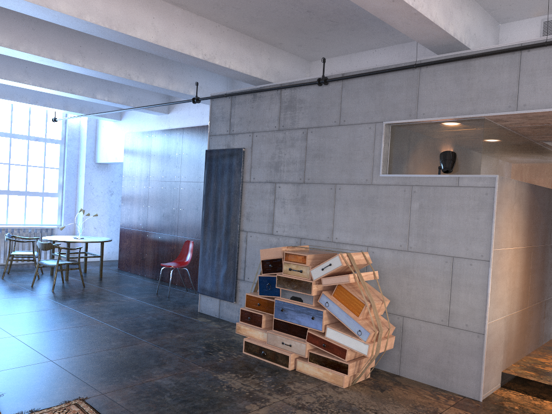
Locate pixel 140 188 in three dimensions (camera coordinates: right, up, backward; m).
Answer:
(-3.42, 0.64, -10.52)

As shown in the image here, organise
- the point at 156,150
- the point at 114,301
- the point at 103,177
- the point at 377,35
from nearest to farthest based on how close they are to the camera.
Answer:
the point at 377,35 < the point at 114,301 < the point at 156,150 < the point at 103,177

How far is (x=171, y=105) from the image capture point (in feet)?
32.4

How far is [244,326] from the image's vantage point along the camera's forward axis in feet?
18.5

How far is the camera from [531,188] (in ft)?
17.3

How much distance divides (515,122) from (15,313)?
6.80m

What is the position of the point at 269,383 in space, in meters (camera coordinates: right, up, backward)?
(-0.26, -1.62, -4.65)

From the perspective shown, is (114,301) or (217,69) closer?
(217,69)

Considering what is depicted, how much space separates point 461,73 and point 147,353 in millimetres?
4440

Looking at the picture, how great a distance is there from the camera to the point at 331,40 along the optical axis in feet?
20.9

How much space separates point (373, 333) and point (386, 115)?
2.36m

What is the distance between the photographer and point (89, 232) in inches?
475

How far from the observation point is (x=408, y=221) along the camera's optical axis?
5.06 meters

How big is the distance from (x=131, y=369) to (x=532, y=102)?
458 centimetres

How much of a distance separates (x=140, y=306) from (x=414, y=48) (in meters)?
5.53

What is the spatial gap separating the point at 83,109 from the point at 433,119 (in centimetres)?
844

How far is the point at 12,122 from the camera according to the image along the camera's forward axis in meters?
11.1

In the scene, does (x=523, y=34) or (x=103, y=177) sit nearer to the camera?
(x=523, y=34)

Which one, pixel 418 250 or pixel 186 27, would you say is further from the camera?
pixel 186 27

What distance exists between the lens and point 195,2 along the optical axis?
540cm

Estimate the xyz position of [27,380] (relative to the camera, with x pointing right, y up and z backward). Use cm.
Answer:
(-245, -149, -436)

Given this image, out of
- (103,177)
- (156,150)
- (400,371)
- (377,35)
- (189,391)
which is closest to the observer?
(189,391)

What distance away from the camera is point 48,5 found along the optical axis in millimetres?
4517
